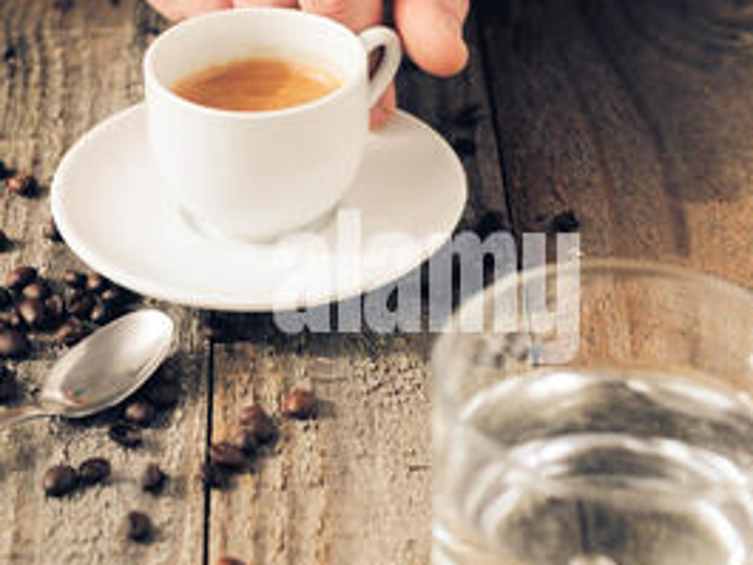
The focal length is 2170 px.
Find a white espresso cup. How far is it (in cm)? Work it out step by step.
Location: (262, 143)
Opposite edges: (169, 188), (390, 29)
Apparent size = sqrt((390 - 169)^2 + (188 - 29)^2) = 272 px
Real size: about 7.7 cm
Depth = focal length * real size / apparent size = 2170 * 7.7 / 272 = 61.4 cm
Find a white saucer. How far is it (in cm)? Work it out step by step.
Location: (248, 273)
Opposite edges: (58, 225), (458, 220)
Apparent size = sqrt((458 - 58)^2 + (225 - 220)^2) = 400 px
Real size: about 11.6 cm
Depth = focal length * real size / apparent size = 2170 * 11.6 / 400 = 62.9 cm
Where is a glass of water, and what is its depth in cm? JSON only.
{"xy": [618, 526], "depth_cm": 47.6}
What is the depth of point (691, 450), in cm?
51.5
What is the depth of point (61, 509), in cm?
55.8
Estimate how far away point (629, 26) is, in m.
0.776
